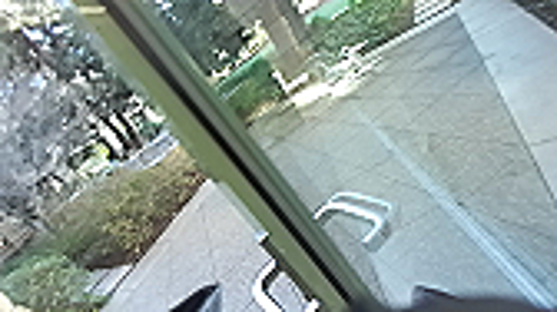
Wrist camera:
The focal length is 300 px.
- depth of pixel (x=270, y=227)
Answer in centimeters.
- 58.8 centimeters.
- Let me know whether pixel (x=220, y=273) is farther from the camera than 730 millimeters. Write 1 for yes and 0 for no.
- 1
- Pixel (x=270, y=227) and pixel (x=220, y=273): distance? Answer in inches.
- 51.2 inches.
